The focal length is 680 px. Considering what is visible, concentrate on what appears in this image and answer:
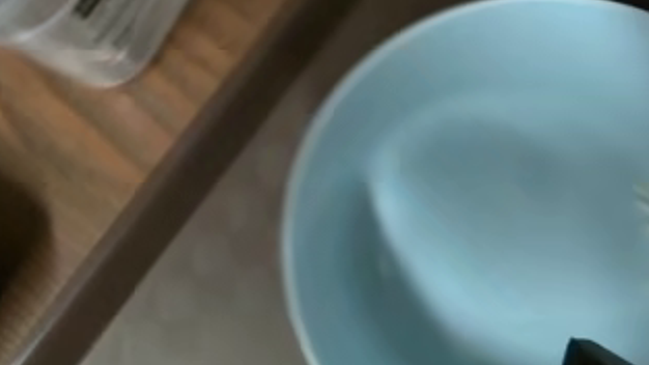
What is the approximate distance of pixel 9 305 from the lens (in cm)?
21.3

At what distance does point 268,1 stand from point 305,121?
0.144ft

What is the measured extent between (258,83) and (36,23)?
82mm

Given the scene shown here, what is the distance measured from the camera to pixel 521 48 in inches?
7.15

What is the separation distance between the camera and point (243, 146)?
0.213 metres

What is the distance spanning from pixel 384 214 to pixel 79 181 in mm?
100

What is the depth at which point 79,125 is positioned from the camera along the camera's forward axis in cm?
21.9

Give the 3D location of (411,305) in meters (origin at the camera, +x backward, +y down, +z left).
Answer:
(-0.203, 0.036, -0.025)

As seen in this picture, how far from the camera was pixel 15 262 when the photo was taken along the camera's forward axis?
0.706 feet

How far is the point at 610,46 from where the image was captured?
17.3 cm

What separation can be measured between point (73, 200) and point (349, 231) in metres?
0.092

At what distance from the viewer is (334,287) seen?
0.610 feet

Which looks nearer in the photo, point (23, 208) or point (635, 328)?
point (635, 328)

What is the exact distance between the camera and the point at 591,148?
0.662 feet

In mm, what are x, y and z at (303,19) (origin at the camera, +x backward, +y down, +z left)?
(-218, -53, 7)

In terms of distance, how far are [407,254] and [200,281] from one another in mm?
64

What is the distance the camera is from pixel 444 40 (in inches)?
6.79

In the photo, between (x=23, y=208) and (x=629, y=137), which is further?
(x=23, y=208)

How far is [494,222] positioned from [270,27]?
0.305ft

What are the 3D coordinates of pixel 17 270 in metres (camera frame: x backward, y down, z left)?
(-0.215, 0.029, 0.101)
